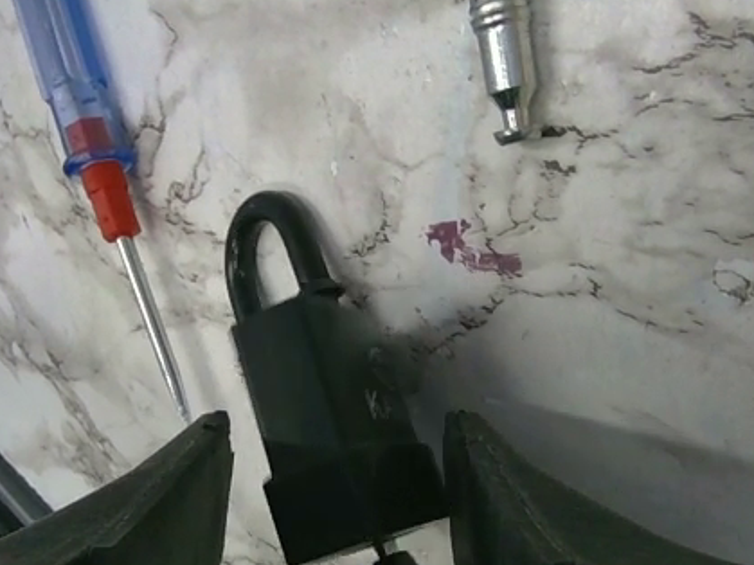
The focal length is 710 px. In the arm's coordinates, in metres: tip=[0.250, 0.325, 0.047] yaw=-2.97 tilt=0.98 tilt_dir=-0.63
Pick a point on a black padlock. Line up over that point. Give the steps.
Black padlock: pixel (353, 481)
Spot straight below the gripper: (341, 430)
Gap right in the picture ~ 0.009 m
Gap up in the picture ~ -0.008 m
Picture right, in the arm's axes = (cos(yaw), sin(yaw)) = (cos(-2.97), sin(-2.97)) = (-0.985, -0.171)
Picture up, in the arm's axes = (-sin(yaw), cos(yaw)) = (0.171, -0.985)
Move = gap right * picture right + gap up * picture up = 0.009 * (-0.985, -0.171) + (-0.008) * (0.171, -0.985) = (-0.010, 0.006) m
Goal = tip + move = (0.250, 0.325) + (-0.010, 0.006) = (0.240, 0.331) m
Distance to move = sqrt((-0.010)**2 + 0.006**2) = 0.012 m
Lined up to begin with (within 0.02 m)? 0.012 < 0.02, so yes
